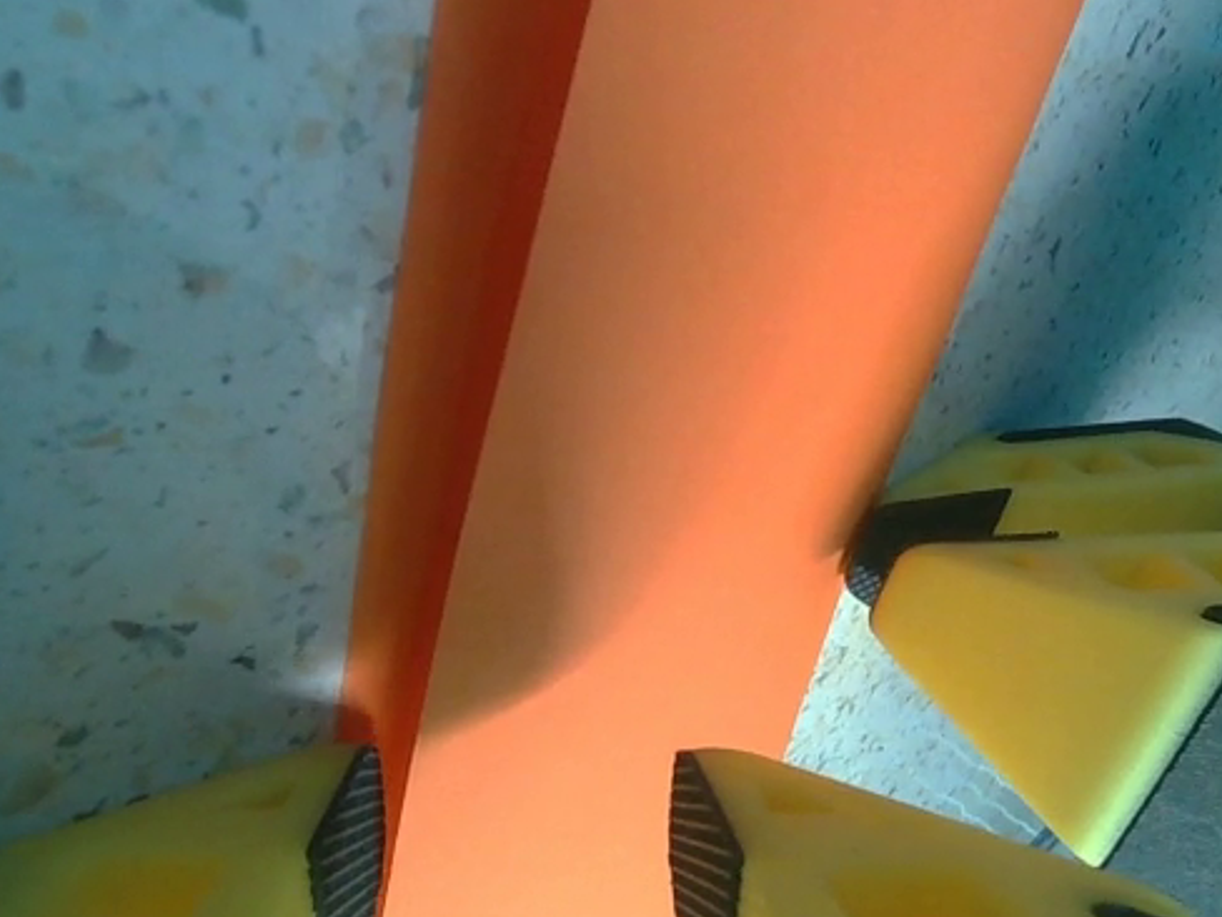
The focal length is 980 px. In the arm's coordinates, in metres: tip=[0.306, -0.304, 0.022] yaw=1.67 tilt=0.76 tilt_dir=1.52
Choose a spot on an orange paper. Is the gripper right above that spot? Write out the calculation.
Orange paper: pixel (827, 21)
Where the gripper would land: (458, 728)
Offset right in the image ≈ 0.046 m
Offset up in the image ≈ 0.062 m
Image right, in the arm's axes = (cos(yaw), sin(yaw)) = (cos(1.67), sin(1.67)) = (-0.099, 0.995)
Image up, in the arm's axes = (-sin(yaw), cos(yaw)) = (-0.995, -0.099)
Move = offset right × image right + offset up × image up = 0.046 × (-0.099, 0.995) + 0.062 × (-0.995, -0.099) = (-0.066, 0.040) m
New position = tip + move = (0.306, -0.304) + (-0.066, 0.040) = (0.240, -0.264) m
Length of the move = √((-0.066)² + 0.040²) = 0.077 m
Lined up (within 0.02 m)? 0.077 ≥ 0.02, so no
